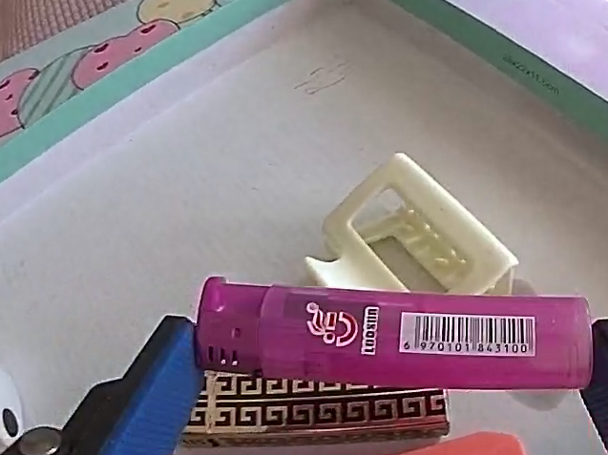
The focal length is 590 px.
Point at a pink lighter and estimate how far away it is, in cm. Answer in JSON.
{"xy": [376, 338], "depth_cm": 11.0}
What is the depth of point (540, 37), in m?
0.262
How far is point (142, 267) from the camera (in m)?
0.198
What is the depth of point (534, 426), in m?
0.152
